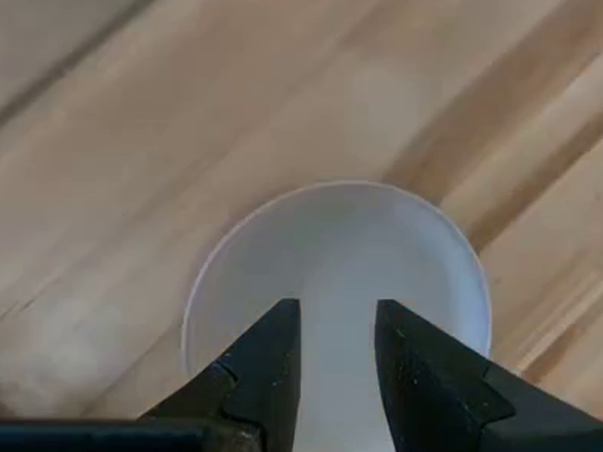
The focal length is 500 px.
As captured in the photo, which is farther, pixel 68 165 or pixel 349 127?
pixel 349 127

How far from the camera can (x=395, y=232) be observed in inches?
11.97

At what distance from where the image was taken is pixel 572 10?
0.317 metres

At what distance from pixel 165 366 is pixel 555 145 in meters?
0.281

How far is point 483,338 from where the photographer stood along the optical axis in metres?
0.313

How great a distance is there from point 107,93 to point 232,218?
9.4cm

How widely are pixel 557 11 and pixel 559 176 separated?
10.3 centimetres

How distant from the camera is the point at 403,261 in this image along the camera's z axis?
12.21 inches

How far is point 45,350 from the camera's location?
0.894 ft

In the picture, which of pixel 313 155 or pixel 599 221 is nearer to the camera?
pixel 313 155

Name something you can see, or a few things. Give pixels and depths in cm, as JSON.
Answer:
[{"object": "off-white plate", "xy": [332, 276], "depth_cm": 30.2}]

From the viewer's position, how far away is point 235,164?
28.3 centimetres

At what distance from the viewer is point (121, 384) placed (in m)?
0.283

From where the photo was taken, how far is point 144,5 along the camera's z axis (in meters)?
0.263

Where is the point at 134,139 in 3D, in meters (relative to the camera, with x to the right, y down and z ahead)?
(-0.090, -0.047, 0.270)

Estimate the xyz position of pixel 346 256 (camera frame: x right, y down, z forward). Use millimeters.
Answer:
(27, 19, 303)

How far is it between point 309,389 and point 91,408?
128mm
